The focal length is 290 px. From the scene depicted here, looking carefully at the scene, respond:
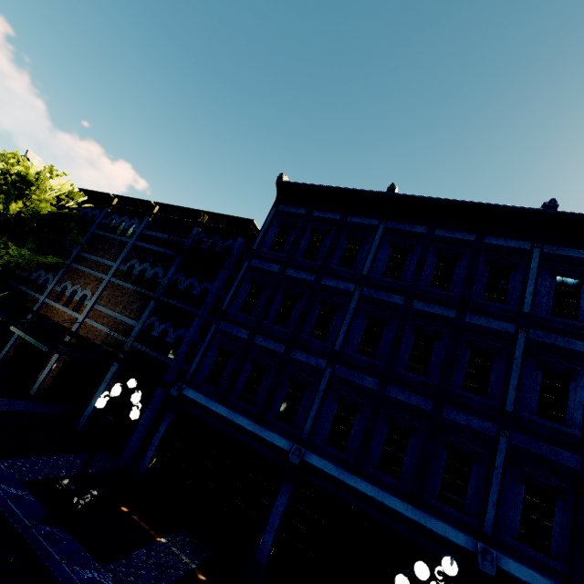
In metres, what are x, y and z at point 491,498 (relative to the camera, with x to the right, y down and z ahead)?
(5.00, 5.19, 7.33)

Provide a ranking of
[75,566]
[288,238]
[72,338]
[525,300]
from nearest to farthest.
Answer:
[75,566] → [525,300] → [288,238] → [72,338]

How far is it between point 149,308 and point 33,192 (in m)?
7.42

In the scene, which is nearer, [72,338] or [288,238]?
[288,238]

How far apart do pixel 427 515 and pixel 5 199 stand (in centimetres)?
2018

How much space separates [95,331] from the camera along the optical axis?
15.2 m

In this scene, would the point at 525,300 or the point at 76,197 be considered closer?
the point at 525,300

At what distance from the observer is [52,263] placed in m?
15.5

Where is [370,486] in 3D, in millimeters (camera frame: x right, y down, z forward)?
(2184, 5390, 8078)

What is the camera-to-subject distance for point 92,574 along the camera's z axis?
20.9 ft

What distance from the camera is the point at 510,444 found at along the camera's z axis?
764cm

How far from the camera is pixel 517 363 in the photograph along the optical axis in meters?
8.34

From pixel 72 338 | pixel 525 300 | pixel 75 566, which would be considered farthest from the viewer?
pixel 72 338

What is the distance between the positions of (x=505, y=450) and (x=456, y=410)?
1.35 metres

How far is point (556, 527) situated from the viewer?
22.6ft

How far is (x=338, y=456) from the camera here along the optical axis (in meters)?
8.77

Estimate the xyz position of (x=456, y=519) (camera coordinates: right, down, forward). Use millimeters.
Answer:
(4224, 5839, 7488)

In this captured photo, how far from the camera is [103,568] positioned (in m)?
6.61

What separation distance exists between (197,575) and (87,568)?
8.99ft

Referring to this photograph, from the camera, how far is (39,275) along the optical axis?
18781 millimetres

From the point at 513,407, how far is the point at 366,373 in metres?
3.95

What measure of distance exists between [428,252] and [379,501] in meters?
7.95
